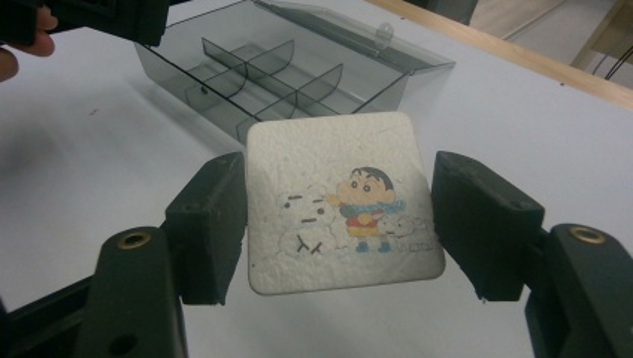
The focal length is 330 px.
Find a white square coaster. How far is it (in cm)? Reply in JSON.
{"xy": [341, 234], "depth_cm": 8.5}
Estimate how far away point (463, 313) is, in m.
0.171
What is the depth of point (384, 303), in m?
0.172
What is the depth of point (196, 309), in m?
0.163
